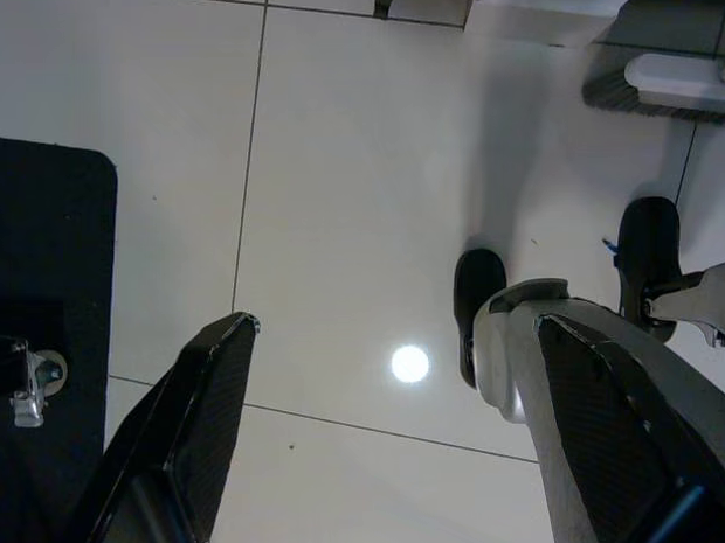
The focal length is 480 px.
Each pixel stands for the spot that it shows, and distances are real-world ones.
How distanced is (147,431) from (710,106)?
2.178 feet

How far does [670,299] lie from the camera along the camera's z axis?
49.9 cm

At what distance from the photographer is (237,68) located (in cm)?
61.6

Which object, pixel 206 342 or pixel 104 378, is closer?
pixel 206 342

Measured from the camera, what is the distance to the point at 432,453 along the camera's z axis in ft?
2.199

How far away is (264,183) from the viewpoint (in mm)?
635

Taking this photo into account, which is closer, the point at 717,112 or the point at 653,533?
the point at 653,533

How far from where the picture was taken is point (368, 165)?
616 mm

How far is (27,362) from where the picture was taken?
659mm

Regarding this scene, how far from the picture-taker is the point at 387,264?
64.0 cm

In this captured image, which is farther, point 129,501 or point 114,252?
point 114,252

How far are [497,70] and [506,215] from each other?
17.8 centimetres

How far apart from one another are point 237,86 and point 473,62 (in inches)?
11.87

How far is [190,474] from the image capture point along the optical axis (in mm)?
71

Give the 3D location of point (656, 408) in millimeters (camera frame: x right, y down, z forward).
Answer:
(46, 21, 73)

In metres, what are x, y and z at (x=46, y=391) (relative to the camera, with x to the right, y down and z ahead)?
(-0.464, 0.177, 0.696)

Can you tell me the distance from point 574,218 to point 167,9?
0.590 metres

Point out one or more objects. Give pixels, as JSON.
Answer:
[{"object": "black mat", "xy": [46, 282]}]
